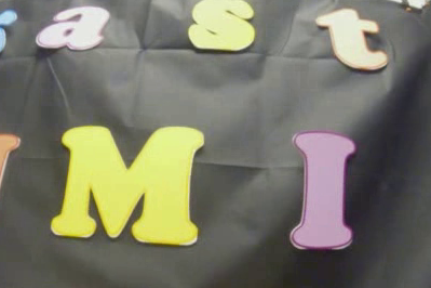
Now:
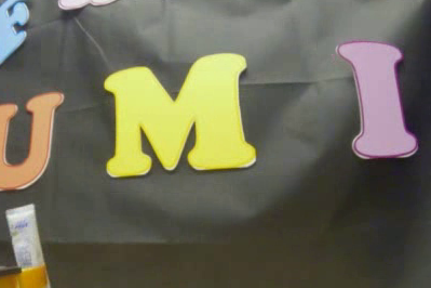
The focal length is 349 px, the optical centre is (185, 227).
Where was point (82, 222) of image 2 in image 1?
[20, 273]
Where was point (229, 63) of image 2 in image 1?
[188, 138]
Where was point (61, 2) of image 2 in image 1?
[38, 38]
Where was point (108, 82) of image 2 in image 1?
[66, 136]
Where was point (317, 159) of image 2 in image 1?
[255, 245]
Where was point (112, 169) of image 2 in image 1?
[57, 227]
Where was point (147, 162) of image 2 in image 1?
[91, 226]
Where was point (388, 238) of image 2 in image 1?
out of view
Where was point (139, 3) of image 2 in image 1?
[114, 56]
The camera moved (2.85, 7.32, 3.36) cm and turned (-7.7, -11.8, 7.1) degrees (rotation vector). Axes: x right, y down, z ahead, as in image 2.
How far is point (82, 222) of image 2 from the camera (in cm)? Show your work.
In image 1: (20, 273)
Lens distortion: too large to triangulate
Estimated depth ≈ 84.9 cm
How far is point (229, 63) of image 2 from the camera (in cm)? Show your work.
In image 1: (188, 138)
Lens distortion: too large to triangulate
Estimated depth ≈ 74.9 cm
